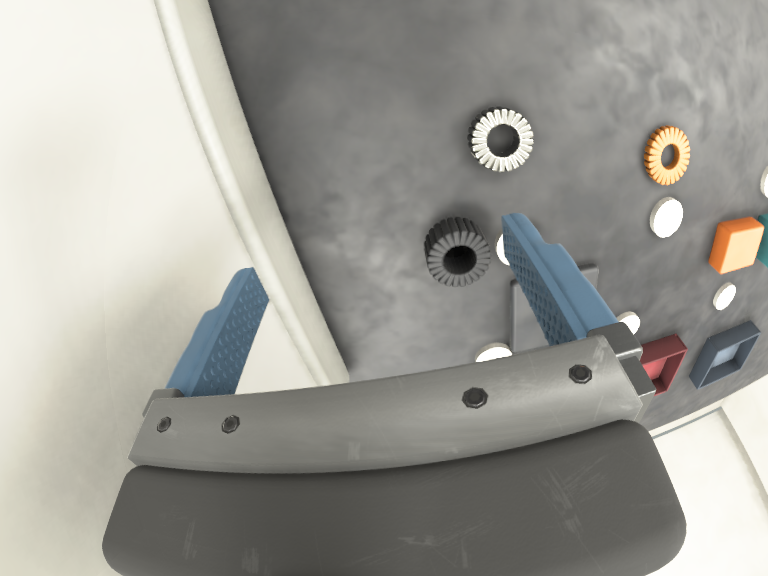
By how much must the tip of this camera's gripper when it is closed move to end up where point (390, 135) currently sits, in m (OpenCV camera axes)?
(0.008, -0.107, 0.107)

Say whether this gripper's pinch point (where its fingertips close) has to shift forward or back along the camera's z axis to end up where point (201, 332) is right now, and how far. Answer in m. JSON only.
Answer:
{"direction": "back", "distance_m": 0.033}

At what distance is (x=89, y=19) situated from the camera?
9.0 cm

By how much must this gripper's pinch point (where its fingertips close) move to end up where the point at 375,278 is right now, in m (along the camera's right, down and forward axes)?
(-0.005, 0.003, 0.186)

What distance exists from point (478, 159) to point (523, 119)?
0.049 m

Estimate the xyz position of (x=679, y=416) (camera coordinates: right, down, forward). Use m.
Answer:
(0.640, 0.278, 0.549)

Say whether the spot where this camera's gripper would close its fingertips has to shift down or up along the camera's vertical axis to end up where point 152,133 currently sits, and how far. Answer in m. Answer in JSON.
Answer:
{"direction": "up", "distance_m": 0.068}

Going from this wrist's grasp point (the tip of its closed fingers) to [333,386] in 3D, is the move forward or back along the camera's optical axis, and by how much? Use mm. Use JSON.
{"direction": "back", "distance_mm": 83}

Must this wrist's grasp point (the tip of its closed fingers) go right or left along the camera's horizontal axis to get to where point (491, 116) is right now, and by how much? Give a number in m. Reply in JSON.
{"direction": "right", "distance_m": 0.083}

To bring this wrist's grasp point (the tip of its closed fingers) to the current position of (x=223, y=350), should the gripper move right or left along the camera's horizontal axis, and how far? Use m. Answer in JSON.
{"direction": "left", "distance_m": 0.055}

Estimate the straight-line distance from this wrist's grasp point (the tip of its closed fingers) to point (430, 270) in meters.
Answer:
0.152

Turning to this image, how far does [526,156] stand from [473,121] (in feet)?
0.165

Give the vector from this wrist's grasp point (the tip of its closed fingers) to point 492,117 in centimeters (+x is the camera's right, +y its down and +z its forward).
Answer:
(8.4, -11.5, 8.2)

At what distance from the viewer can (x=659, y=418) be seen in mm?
539

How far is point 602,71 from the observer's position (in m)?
0.219

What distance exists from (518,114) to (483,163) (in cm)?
4.8

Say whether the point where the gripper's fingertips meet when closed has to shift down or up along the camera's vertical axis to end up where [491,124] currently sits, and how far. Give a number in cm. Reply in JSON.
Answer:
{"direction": "up", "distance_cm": 11.0}

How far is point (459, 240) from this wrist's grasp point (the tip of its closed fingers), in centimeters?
14.6

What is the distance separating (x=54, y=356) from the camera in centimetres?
8.1

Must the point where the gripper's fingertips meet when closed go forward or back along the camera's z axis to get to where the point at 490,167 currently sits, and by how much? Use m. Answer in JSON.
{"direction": "forward", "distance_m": 0.107}
